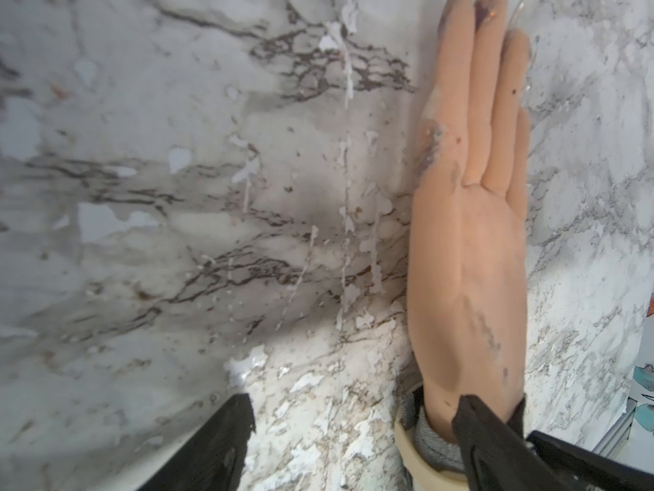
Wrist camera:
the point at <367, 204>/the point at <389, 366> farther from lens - the point at <389, 366>
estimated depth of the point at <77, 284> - 3 in
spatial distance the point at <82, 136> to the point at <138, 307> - 2 in
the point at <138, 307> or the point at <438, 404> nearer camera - the point at <138, 307>
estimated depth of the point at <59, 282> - 3 in
